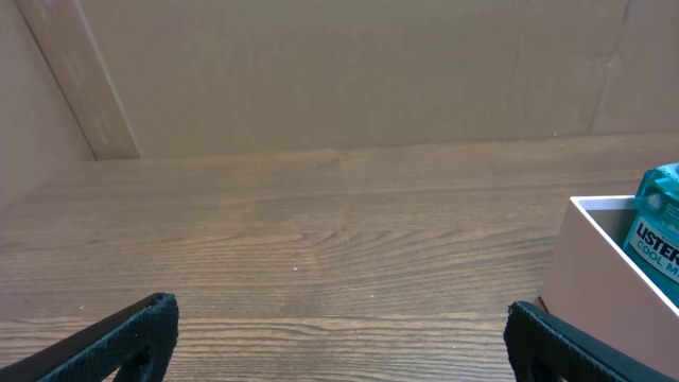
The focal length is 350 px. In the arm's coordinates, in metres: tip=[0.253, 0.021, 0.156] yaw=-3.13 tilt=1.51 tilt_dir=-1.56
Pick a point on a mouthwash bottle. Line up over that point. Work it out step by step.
Mouthwash bottle: at (651, 243)
Where the gripper would land: below the picture
Offset right in the picture ≈ 0.200 m
Offset up in the picture ≈ 0.111 m
Picture right, in the arm's axes = (cos(yaw), sin(yaw)) = (cos(-3.13), sin(-3.13)) = (-1.000, -0.012)
Picture up, in the arm's axes = (-sin(yaw), cos(yaw)) = (0.012, -1.000)
Move = offset right × picture right + offset up × picture up = 0.200 × (-1.000, -0.012) + 0.111 × (0.012, -1.000) = (-0.199, -0.113) m
Target = tip + move = (0.253, 0.021) + (-0.199, -0.113) = (0.054, -0.092) m
Length of the move = √((-0.199)² + (-0.113)²) = 0.229 m
Lined up to begin with (within 0.02 m)? 0.229 ≥ 0.02, so no
